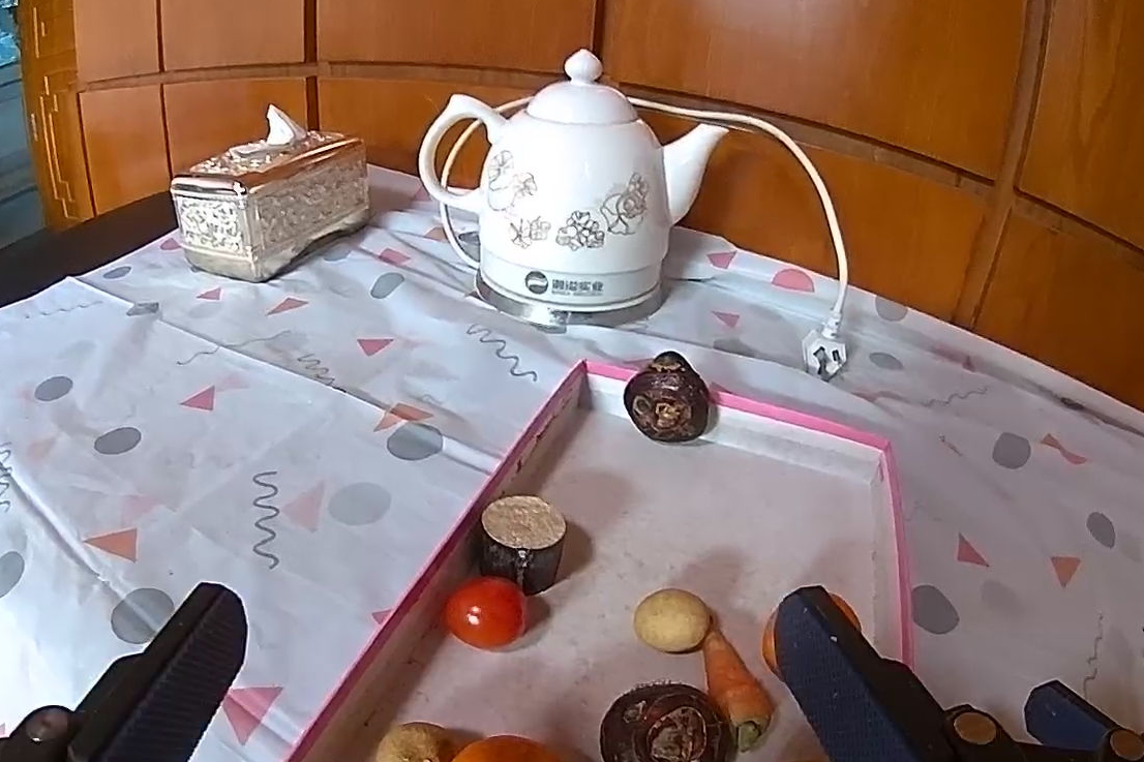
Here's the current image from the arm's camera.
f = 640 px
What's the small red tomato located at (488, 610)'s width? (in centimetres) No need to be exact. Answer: Roughly 3 centimetres.
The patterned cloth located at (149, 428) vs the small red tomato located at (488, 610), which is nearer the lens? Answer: I'd say the small red tomato.
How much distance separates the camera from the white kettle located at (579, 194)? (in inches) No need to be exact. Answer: It's roughly 16 inches from the lens.
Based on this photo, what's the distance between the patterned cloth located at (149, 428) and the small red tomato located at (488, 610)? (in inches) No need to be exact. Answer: 10 inches or so.
